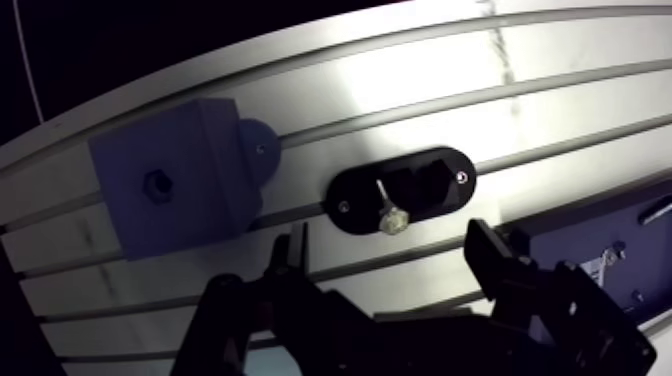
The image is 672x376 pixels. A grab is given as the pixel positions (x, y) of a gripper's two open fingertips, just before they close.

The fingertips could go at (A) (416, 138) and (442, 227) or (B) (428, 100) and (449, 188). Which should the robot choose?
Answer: A

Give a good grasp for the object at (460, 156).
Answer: [[394, 154], [414, 245]]

